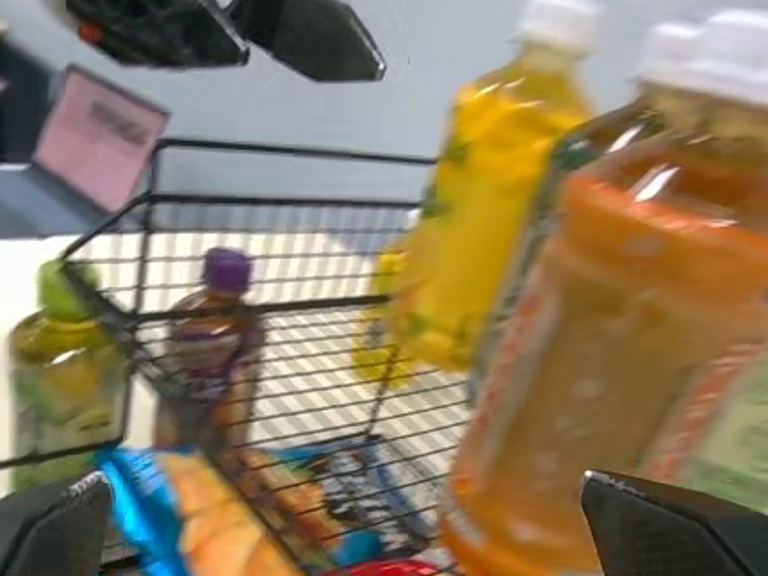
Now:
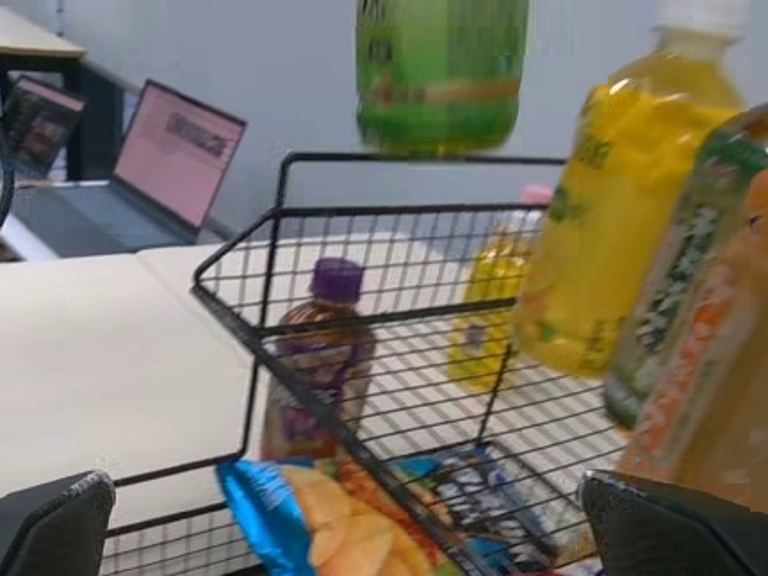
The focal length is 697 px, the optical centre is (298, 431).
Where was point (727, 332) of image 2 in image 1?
[538, 325]
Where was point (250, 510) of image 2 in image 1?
[125, 498]
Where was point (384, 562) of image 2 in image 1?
[254, 549]
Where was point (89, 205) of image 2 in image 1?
[5, 189]
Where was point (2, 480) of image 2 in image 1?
out of view
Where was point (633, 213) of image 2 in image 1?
[492, 213]
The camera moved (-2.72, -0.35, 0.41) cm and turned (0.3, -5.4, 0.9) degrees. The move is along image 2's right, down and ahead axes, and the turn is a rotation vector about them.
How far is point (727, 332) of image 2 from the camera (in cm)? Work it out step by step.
Match in image 1: (538, 325)
Lens distortion: small
Corrected for the turn = (538, 325) rotated by (-0.3, 5.4, -0.9) degrees = (612, 320)
Shift in x = 612 − 727 = -115 px
Pixels from centre = 612 − 298 = 314 px
Depth = (focal length × move right − pixels from centre × move ahead) ÷ shift = (697 × (-2.72) − 314 × 0.41) ÷ (-115) = (-1895.84 − 128.74) ÷ (-115) = -2024.58 ÷ (-115) = 17.6 cm
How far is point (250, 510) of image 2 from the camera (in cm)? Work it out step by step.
Match in image 1: (125, 498)
Lens distortion: small
Corrected for the turn = (125, 498) rotated by (-0.3, 5.4, -0.9) degrees = (194, 503)
Shift in x = 194 − 250 = -56 px
Pixels from centre = 194 − 298 = -104 px
Depth = (focal length × move right − pixels from centre × move ahead) ÷ shift = (697 × (-2.72) − (-104) × 0.41) ÷ (-56) = (-1895.84 − (-42.64)) ÷ (-56) = -1853.2 ÷ (-56) = 33.1 cm
